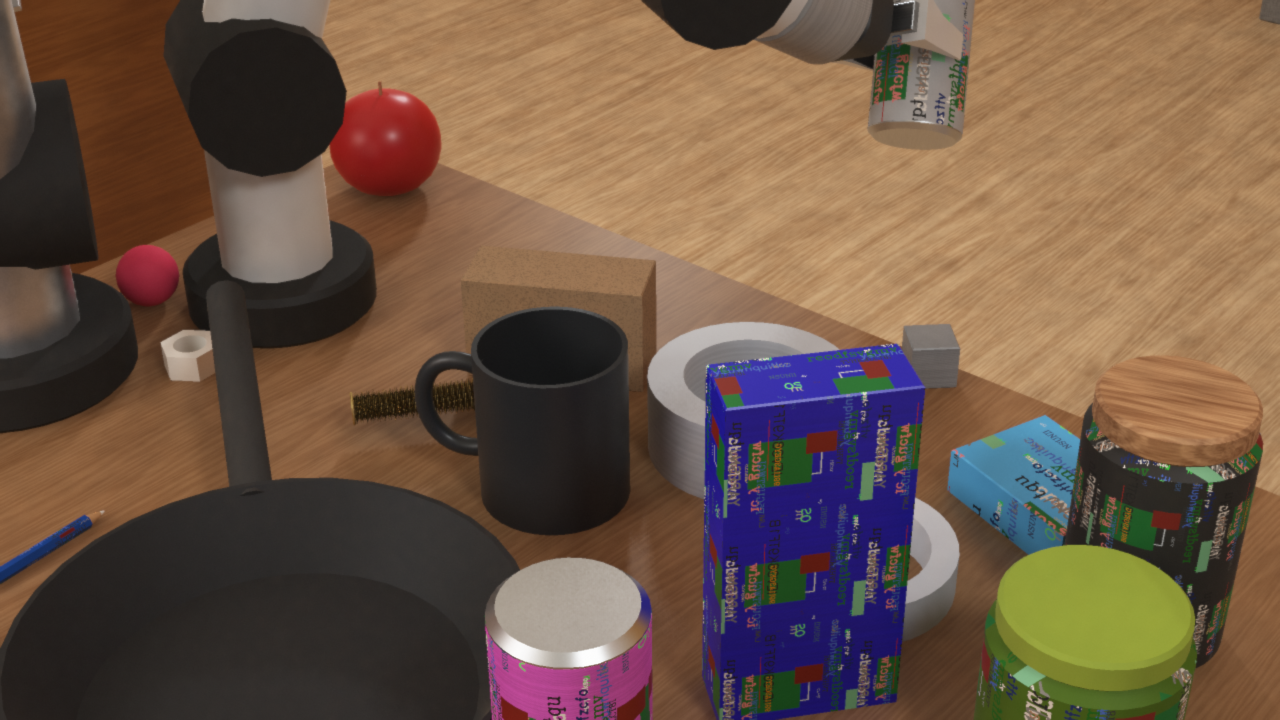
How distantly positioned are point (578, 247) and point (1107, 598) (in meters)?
0.558

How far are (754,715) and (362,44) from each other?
288.5 centimetres

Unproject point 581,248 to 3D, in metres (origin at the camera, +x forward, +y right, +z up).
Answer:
(1.194, -0.040, 0.077)

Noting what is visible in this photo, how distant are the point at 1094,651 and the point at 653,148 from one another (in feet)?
7.950

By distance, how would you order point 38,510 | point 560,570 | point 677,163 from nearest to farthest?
point 560,570, point 38,510, point 677,163

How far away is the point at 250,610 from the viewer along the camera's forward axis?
0.864 meters

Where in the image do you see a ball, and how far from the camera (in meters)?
(147, 275), 1.107 meters

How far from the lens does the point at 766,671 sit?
0.782 meters

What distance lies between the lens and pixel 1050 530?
0.879 metres

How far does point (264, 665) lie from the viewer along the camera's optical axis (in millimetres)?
829

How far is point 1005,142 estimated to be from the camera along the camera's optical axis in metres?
3.070

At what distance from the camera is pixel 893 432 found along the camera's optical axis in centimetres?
72.5

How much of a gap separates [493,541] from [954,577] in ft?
0.750

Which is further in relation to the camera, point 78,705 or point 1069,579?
point 78,705

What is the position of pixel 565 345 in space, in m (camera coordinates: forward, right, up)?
(0.950, -0.041, 0.008)

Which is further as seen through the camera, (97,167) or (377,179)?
(97,167)

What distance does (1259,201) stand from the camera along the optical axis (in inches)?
112.74

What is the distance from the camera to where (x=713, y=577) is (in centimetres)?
76.8
